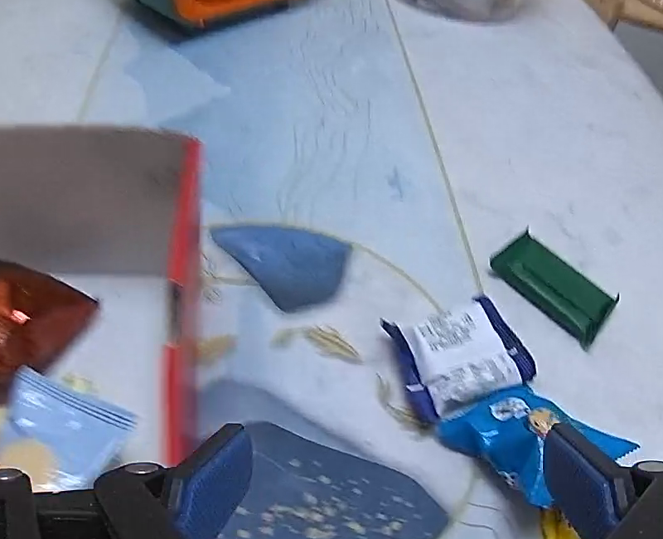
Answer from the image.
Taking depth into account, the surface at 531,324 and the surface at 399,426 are 4.7 inches apart.
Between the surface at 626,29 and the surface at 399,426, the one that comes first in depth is the surface at 399,426.
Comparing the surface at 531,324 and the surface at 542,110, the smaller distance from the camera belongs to the surface at 531,324.
